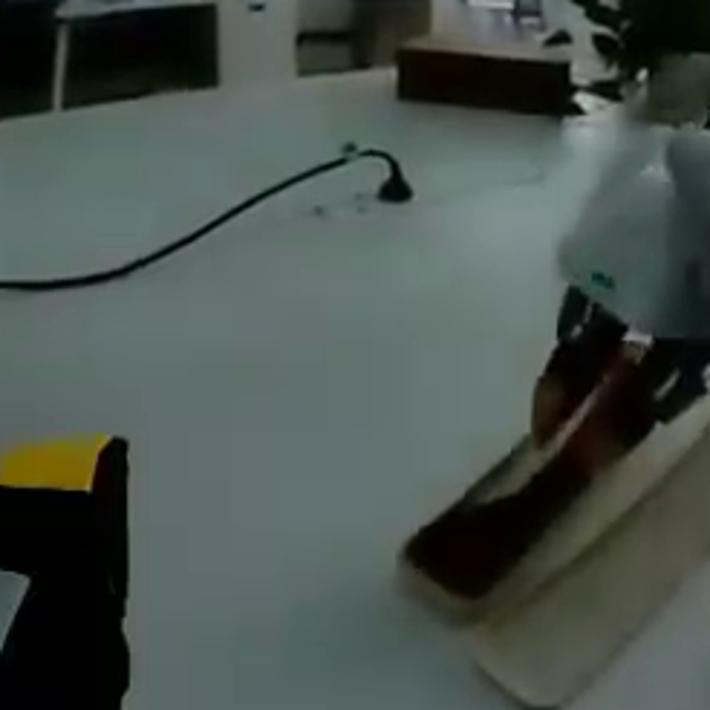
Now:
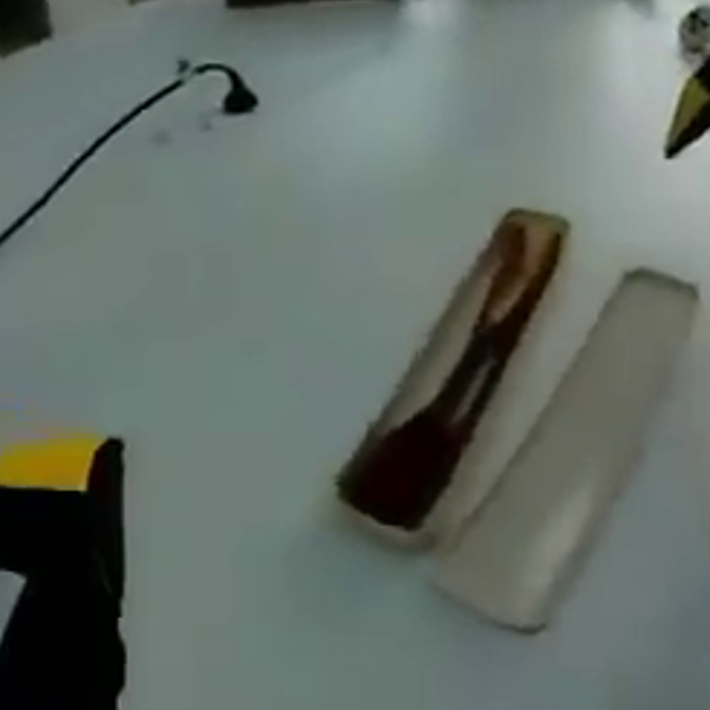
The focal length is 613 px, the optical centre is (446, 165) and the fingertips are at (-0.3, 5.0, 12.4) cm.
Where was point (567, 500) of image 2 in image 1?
[614, 605]
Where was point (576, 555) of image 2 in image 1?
[609, 655]
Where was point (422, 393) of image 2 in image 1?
[509, 485]
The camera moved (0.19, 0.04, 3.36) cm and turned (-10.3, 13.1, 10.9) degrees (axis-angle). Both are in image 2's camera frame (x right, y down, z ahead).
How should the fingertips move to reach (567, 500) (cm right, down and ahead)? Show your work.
In image 1: (614, 605)
Lens distortion: too large to triangulate
Depth ≈ 24.9 cm
Right of the camera ≈ 5.6 cm
Down from the camera ≈ 15.5 cm
From the fingertips = (right, down, depth) − fingertips = (5.6, 15.5, 24.9) − (-0.3, 5.0, 12.4) = (5.9, 10.5, 12.5) cm
If I closed now, would that point be between the fingertips? no
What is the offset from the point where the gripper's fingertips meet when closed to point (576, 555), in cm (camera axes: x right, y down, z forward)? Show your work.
In image 1: (609, 655)
Lens distortion: too large to triangulate
Depth ≈ 22.3 cm
Right of the camera ≈ 5.7 cm
Down from the camera ≈ 17.0 cm
From the fingertips = (right, down, depth) − fingertips = (5.7, 17.0, 22.3) − (-0.3, 5.0, 12.4) = (6.0, 12.0, 9.9) cm
If I closed now, would that point be between the fingertips? no
